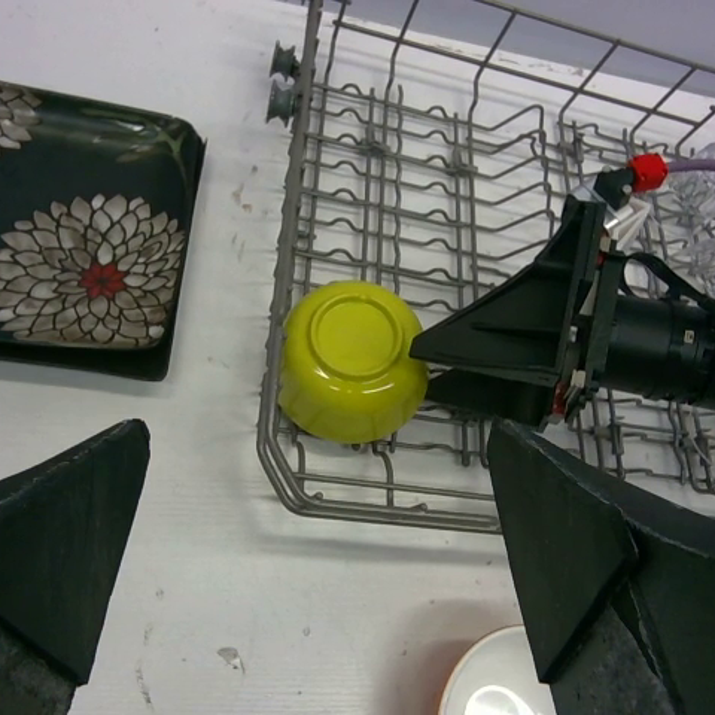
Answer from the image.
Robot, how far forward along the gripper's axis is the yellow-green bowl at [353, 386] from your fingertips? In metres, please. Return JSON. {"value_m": 0.143}
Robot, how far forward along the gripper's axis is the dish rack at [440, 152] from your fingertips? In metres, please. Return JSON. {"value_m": 0.413}
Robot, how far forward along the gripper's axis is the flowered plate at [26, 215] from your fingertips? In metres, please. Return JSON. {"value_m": 0.258}
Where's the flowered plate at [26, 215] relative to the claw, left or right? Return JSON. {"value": "left"}
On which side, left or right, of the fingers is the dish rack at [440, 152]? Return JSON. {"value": "right"}
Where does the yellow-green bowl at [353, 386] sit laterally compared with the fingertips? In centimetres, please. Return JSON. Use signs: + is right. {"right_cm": 1.5}
